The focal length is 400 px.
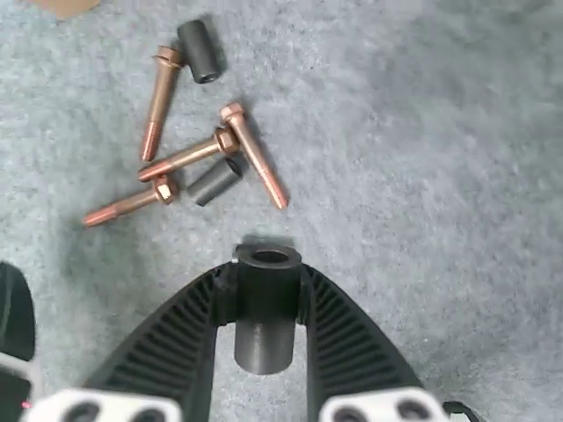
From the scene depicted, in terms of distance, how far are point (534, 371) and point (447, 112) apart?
17.7 cm

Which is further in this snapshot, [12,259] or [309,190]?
[12,259]

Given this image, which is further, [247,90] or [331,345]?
[247,90]

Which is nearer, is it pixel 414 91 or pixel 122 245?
pixel 414 91

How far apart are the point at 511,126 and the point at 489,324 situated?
0.415ft

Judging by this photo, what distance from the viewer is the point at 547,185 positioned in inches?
9.49

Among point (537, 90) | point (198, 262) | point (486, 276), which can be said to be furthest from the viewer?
point (198, 262)

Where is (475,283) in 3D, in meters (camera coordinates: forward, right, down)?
(0.256, 0.119, 0.046)

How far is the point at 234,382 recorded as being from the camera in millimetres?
290

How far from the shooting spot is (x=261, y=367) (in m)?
0.128

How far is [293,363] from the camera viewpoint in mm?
282

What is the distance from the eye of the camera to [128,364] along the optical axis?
0.084 metres

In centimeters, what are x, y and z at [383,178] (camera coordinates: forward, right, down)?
(25.4, 6.0, -2.1)

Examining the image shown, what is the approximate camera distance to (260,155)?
0.254 meters

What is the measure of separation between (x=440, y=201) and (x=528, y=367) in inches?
4.86

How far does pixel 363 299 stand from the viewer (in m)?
0.268

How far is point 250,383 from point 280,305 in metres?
0.196

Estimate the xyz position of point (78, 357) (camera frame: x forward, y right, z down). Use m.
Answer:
(0.302, -0.160, 0.111)

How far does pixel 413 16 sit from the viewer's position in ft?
0.777

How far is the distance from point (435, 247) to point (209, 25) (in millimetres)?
203

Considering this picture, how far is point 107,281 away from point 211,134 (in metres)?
0.134

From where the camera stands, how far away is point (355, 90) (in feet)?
0.812

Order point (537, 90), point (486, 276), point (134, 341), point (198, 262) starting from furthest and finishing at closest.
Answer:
point (198, 262) > point (486, 276) > point (537, 90) > point (134, 341)
